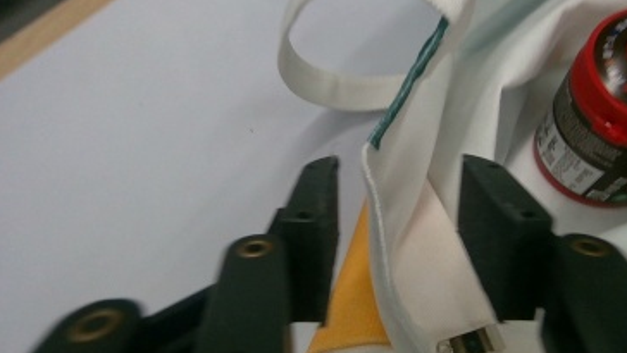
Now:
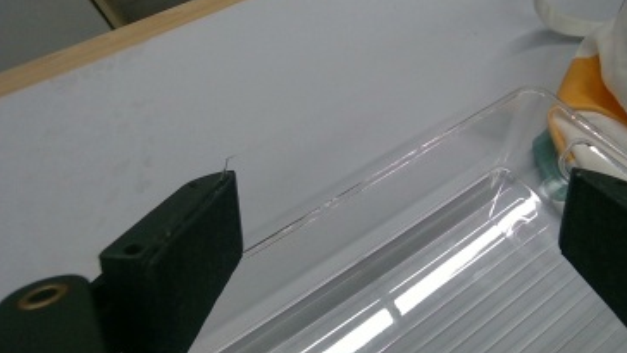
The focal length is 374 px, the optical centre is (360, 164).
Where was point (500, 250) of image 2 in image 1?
out of view
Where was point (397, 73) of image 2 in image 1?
[141, 235]
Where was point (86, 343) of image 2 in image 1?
on the gripper
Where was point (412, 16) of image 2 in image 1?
[166, 116]
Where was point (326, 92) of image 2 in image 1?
[34, 301]
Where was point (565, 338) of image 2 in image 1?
out of view
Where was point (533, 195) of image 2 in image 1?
out of view
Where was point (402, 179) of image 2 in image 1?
out of view
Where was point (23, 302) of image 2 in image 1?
on the gripper
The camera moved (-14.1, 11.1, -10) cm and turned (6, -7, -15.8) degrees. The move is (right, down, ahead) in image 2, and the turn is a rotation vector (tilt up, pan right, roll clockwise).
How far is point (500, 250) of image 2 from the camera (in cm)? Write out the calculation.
Match in image 1: out of view, so can't triangulate
Depth ≈ 22.7 cm
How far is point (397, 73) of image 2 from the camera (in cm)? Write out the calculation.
Match in image 1: (141, 235)
Lens distortion: small
With the camera's turn undone = (141, 235) rotated by (-6, 7, 15.8) degrees = (180, 216)
Disparity in x = 180 - 397 = -217 px
Pixels from centre = 180 - 360 = -180 px
Depth = (focal length · move right - pixels from centre · move ahead) / disparity = (374 · (-14.1) - (-180) · (-10)) / (-217) = (-5273.4 - 1800) / (-217) = -7073.4 / (-217) = 32.6 cm
